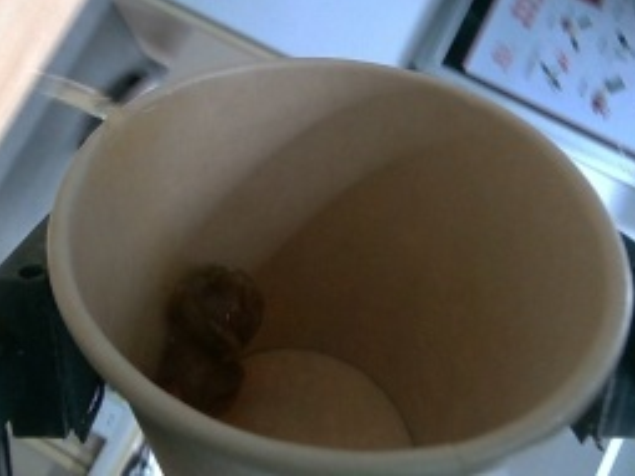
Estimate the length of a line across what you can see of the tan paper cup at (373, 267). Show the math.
Physical span ≈ 7.2 cm
Edges: (51, 267), (626, 267)
Span in pixels = 626 - 51 = 575 px
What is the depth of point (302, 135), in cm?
11.3
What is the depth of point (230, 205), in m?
0.121
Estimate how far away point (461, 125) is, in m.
0.095
